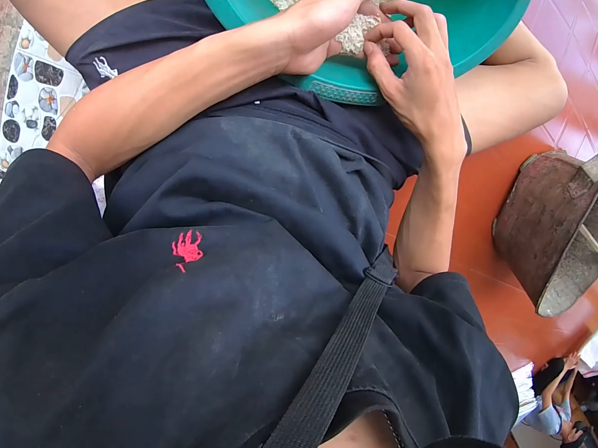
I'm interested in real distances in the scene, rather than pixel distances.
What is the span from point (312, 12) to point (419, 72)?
4.22 inches

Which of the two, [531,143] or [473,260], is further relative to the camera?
[473,260]

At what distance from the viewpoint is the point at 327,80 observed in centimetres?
28.0

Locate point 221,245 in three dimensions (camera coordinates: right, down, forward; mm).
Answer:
(-54, 15, 213)

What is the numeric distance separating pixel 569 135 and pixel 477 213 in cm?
35.9

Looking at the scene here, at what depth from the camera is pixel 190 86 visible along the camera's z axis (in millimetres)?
223

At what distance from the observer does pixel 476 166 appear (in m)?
0.527

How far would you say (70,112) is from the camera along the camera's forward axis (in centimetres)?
21.3

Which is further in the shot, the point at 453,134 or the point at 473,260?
the point at 473,260

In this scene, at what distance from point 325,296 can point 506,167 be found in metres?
0.519

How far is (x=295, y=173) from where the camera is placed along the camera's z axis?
0.251m

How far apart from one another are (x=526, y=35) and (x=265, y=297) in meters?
0.493

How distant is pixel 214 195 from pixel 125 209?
0.289 feet

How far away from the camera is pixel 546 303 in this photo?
54.5cm

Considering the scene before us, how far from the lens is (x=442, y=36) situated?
23.4cm

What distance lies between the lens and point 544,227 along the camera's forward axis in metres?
0.448

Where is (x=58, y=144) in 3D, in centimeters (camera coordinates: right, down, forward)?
(-22.0, -6.7, 21.4)

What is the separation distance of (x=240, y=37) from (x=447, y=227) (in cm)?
30.5

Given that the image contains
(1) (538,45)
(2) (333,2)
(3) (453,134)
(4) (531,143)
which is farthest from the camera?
(4) (531,143)

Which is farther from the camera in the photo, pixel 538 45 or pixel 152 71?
pixel 538 45

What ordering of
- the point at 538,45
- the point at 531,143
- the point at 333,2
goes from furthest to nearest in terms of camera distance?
the point at 531,143 > the point at 538,45 > the point at 333,2

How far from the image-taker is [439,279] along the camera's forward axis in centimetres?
34.2

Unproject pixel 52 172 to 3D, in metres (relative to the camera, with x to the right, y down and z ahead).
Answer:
(-0.186, -0.034, 0.177)
